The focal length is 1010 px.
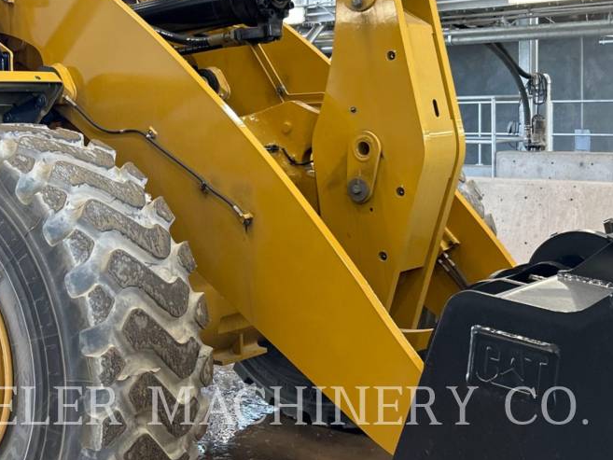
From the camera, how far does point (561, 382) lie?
1.88m

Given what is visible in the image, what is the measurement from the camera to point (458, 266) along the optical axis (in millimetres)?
3626

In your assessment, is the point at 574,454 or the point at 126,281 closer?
the point at 574,454

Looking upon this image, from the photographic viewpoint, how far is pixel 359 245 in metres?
3.11

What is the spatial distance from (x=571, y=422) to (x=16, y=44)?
2458mm

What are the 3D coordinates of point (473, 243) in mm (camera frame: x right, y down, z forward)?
(574, 44, 3609)

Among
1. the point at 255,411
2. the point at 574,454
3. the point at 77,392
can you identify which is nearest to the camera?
the point at 574,454

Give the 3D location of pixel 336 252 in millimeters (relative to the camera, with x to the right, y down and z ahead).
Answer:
(77, 58, 2763)

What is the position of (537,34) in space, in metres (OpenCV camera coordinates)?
(2.59, -2.21, 11.57)

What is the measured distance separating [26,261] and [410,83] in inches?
46.6

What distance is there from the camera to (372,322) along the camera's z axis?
8.92 ft

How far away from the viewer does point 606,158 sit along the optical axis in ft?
26.4

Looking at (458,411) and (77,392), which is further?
(77,392)

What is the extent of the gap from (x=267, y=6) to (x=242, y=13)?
10cm

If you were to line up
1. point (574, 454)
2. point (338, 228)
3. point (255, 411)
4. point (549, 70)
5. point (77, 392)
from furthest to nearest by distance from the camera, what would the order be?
point (549, 70) → point (255, 411) → point (338, 228) → point (77, 392) → point (574, 454)

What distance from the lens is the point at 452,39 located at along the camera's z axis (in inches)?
458

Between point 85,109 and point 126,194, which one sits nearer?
point 126,194

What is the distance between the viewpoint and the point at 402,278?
3246mm

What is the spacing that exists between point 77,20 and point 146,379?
1281mm

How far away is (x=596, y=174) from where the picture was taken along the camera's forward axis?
25.9 ft

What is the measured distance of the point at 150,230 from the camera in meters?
2.76

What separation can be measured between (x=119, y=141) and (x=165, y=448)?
1011mm

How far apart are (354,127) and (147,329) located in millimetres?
871
